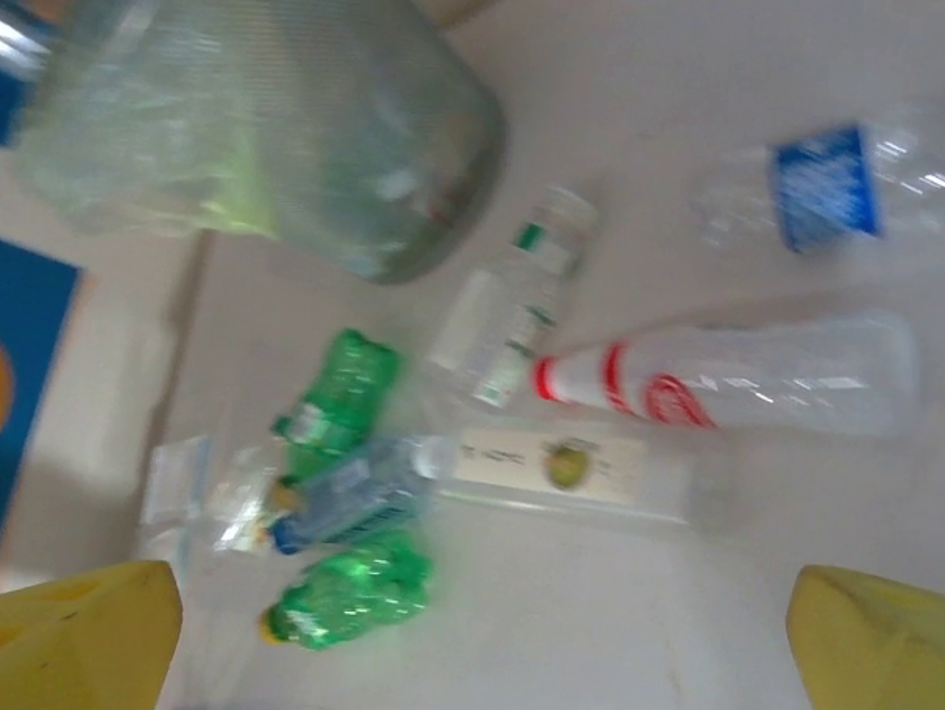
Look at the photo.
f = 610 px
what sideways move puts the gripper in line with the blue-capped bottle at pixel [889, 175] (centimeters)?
right by 18.6

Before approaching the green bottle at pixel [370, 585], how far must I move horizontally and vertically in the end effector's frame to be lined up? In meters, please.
left by 0.075, then down by 0.240

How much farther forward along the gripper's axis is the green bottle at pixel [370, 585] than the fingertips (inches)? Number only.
9.2

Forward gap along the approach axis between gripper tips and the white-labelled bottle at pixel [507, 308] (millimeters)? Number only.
322

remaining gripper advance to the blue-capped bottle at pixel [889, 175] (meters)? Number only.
0.222

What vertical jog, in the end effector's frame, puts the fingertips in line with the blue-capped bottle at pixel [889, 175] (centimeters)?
up by 2.9

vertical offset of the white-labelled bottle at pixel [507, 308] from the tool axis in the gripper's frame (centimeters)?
down by 7.4

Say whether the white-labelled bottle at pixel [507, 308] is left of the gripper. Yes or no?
no

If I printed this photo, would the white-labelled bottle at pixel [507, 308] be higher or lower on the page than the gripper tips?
higher

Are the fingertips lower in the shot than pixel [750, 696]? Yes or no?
no

